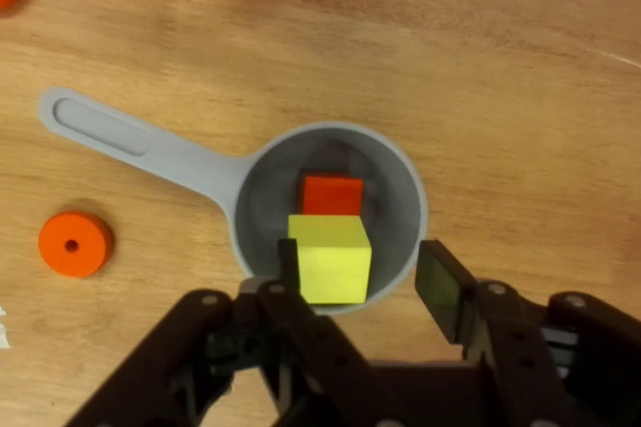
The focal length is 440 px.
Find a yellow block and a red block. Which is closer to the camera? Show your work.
Yellow block: pixel (335, 274), depth ≈ 18.7 cm
Red block: pixel (332, 196), depth ≈ 20.8 cm
Comparison: 18.7 < 20.8
Answer: yellow block
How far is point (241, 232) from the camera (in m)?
0.198
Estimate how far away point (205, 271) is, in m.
0.251
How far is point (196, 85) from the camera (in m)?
0.228
